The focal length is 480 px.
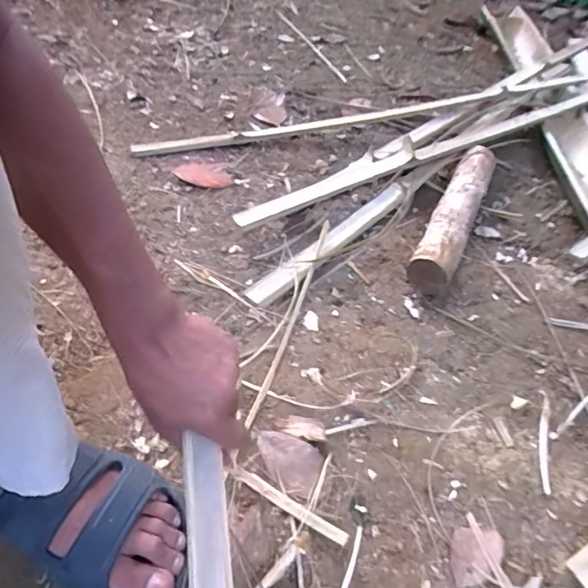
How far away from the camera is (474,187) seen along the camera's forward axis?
2.409 ft

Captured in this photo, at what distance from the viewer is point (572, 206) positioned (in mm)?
786

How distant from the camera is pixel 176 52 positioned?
107.1cm

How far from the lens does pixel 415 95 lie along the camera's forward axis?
104.3 cm

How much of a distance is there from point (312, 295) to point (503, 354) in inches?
10.16

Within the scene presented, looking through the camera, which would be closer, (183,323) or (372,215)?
(183,323)

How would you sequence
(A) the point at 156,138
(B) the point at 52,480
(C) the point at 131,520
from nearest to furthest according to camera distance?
(B) the point at 52,480
(C) the point at 131,520
(A) the point at 156,138

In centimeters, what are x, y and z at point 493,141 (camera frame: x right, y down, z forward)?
(33.4, -25.4, 79.5)

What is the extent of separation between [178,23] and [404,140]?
0.73 m

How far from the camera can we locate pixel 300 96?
99.1 cm

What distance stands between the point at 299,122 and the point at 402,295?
43.0cm

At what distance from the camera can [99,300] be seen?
1.121 feet

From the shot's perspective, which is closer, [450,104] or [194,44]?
[450,104]

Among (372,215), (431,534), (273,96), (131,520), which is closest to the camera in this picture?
(131,520)

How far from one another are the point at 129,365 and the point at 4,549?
0.802 ft

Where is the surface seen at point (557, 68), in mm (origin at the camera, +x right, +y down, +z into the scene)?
(524, -449, 947)

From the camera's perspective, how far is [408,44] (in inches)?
47.12

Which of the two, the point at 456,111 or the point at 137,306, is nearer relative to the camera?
the point at 137,306

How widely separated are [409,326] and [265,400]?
8.62 inches

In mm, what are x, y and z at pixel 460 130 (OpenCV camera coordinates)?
(307, -300, 874)

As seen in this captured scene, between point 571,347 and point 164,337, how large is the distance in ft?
1.73

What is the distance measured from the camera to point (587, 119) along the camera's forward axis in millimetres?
871

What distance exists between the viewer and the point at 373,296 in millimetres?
661
